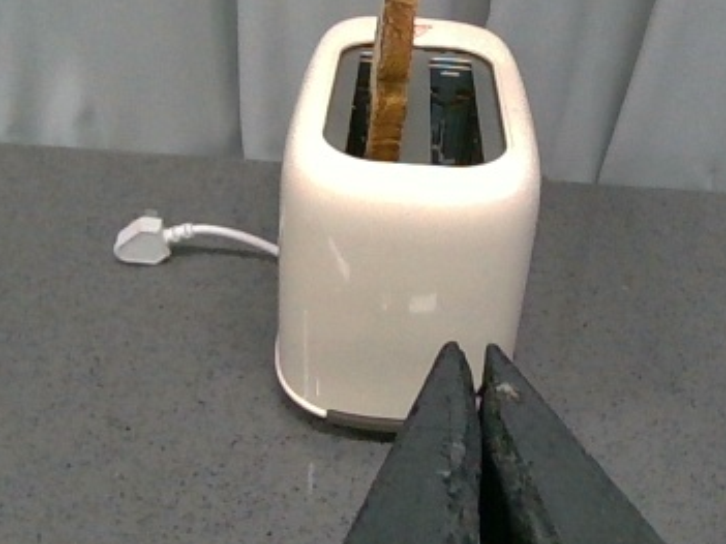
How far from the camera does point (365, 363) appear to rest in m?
0.424

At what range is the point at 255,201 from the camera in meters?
0.649

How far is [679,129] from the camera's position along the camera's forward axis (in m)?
0.660

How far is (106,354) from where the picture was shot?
506 millimetres

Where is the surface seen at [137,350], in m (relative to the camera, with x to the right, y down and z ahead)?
(-0.137, 0.047, 0.511)

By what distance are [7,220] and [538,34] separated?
426 millimetres

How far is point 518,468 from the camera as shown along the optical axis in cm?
7.8

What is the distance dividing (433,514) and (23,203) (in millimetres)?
631

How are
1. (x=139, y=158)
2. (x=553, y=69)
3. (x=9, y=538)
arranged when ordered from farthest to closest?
(x=139, y=158) > (x=553, y=69) > (x=9, y=538)

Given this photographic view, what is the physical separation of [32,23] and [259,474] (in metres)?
0.438

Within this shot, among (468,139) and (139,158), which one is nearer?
(468,139)

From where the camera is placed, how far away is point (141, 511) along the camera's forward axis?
16.45 inches

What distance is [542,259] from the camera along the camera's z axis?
60.6 centimetres

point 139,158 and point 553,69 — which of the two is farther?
point 139,158

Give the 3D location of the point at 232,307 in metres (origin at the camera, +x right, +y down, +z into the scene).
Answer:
(-0.085, 0.022, 0.546)

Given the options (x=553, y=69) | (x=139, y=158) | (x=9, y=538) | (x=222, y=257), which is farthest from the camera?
(x=139, y=158)

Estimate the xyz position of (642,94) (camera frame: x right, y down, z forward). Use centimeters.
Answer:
(22.1, -14.1, 63.9)

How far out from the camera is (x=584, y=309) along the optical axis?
0.561 m

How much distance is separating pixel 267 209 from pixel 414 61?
0.672ft

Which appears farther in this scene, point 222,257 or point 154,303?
point 222,257

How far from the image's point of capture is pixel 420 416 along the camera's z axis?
84 millimetres

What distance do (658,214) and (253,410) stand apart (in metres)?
0.379

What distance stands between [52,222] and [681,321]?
0.457 meters
